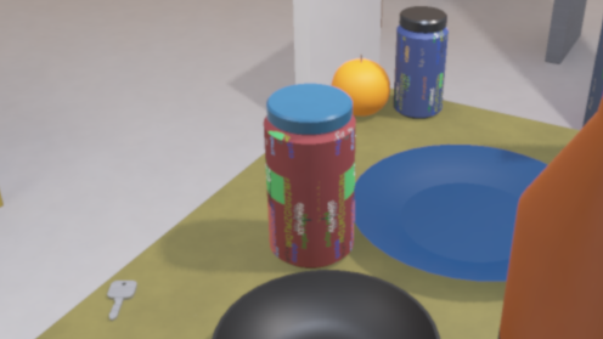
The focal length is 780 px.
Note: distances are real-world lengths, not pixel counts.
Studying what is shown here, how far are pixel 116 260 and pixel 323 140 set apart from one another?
4.646 ft

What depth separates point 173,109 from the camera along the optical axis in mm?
2653

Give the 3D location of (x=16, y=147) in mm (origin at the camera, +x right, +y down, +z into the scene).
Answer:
(-866, -66, 2447)

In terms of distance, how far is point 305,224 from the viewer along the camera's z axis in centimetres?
67.2

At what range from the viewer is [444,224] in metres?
0.752

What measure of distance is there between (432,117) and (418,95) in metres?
0.042

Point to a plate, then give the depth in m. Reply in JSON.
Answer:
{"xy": [445, 208], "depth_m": 0.776}

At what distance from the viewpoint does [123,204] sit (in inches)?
85.05

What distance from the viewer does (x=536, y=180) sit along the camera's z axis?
0.364 meters

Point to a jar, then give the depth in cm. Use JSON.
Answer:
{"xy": [310, 174], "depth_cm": 64.6}

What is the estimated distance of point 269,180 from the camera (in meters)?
0.677

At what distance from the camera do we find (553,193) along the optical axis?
34.1 cm

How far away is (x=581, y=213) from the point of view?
328 millimetres

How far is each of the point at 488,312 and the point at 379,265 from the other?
0.360 feet

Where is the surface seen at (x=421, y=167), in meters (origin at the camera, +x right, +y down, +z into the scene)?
(0.128, -0.003, 0.828)
